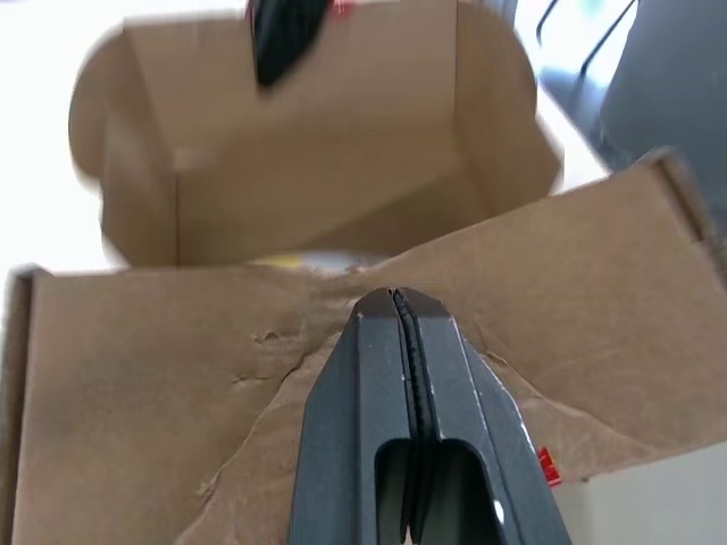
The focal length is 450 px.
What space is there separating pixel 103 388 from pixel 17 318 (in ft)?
0.094

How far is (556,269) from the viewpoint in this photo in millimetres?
110

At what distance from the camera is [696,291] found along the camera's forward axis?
105mm

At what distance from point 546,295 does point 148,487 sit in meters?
0.097

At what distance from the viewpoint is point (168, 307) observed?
103 millimetres

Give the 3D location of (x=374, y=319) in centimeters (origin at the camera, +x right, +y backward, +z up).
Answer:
(0.2, -7.6, -0.8)

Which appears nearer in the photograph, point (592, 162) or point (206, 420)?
point (206, 420)

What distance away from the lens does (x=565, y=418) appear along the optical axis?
0.099 metres

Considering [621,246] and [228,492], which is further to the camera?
[621,246]

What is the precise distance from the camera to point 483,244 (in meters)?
0.114

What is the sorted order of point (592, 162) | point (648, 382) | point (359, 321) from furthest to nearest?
1. point (592, 162)
2. point (648, 382)
3. point (359, 321)

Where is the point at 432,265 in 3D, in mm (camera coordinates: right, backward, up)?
(17, -113, 2)

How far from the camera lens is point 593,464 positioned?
93 mm

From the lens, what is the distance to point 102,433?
0.092 m

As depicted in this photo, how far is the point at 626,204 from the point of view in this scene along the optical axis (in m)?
0.114

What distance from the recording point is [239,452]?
0.091 m

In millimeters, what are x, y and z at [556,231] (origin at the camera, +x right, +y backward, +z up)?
(49, -114, 11)

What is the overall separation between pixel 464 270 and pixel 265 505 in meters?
0.068

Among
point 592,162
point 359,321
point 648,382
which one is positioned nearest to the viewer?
point 359,321

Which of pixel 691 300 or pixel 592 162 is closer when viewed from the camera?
pixel 691 300

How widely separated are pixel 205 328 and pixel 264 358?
1.5cm

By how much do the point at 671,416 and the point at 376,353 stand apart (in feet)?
0.247

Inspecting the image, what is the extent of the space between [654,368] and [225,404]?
0.315ft
